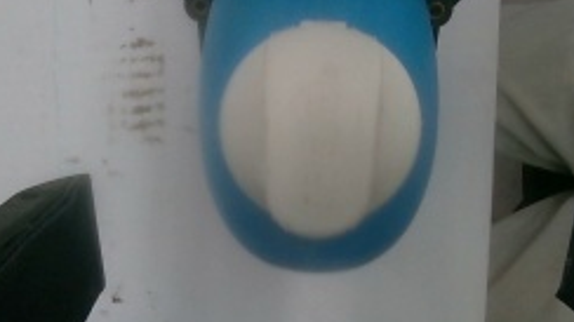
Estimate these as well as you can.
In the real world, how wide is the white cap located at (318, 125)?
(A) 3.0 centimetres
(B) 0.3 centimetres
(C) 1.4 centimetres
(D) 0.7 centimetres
A
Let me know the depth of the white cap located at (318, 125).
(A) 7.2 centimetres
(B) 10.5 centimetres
A
